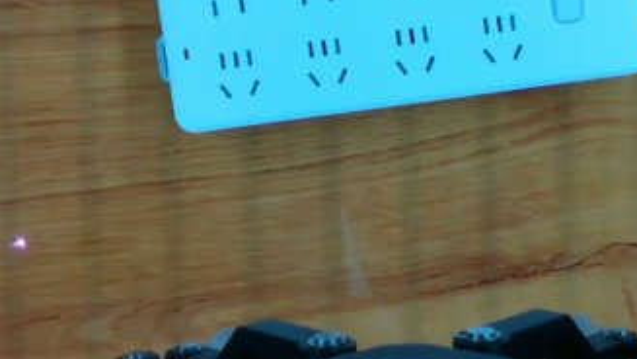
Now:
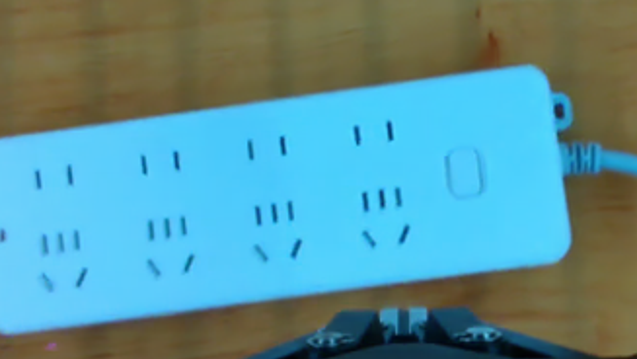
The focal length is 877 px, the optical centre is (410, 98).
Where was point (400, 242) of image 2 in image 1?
[514, 58]
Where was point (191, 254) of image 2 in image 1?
[345, 68]
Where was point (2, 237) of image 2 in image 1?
[186, 55]
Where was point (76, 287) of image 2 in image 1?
[251, 95]
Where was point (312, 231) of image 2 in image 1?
[443, 50]
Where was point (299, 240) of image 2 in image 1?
[432, 57]
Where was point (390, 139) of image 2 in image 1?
out of view
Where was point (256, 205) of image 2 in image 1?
[396, 30]
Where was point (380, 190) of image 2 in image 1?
[498, 17]
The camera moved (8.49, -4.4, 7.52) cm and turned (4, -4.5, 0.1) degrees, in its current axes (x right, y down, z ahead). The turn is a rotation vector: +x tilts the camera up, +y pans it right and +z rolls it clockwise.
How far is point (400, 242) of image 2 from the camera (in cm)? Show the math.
Match in image 1: (514, 58)
Lens distortion: small
Corrected for the turn = (514, 58) rotated by (-4, 4.5, -0.1) degrees = (585, 119)
Shift in x = 585 - 400 = 185 px
Pixels from centre = 585 - 410 = 175 px
Depth = (focal length · move right - pixels from centre · move ahead) / shift = (877 · 8.49 - 175 · 7.52) / 185 = (7445.73 - 1316) / 185 = 6129.73 / 185 = 33.1 cm
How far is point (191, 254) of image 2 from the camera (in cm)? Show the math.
Match in image 1: (345, 68)
Lens distortion: small
Corrected for the turn = (345, 68) rotated by (-4, 4.5, -0.1) degrees = (414, 129)
Shift in x = 414 - 191 = 223 px
Pixels from centre = 414 - 410 = 4 px
Depth = (focal length · move right - pixels from centre · move ahead) / shift = (877 · 8.49 - 4 · 7.52) / 223 = (7445.73 - 30.08) / 223 = 7415.65 / 223 = 33.3 cm
